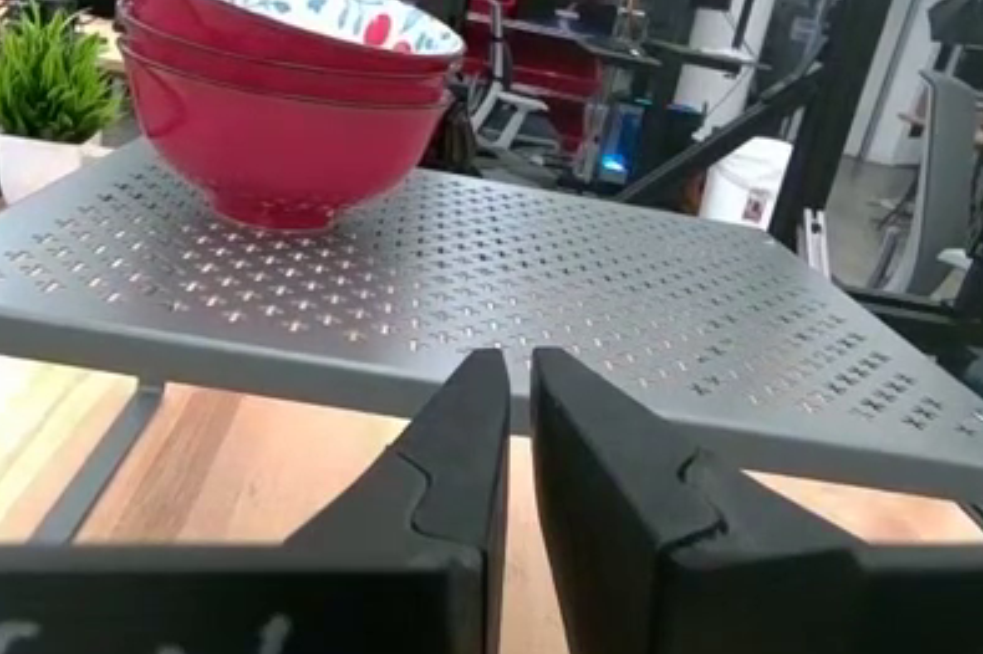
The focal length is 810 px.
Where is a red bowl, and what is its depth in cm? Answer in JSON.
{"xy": [289, 157], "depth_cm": 25.0}
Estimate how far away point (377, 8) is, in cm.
33.1
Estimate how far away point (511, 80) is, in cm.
366.2
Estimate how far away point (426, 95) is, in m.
0.262
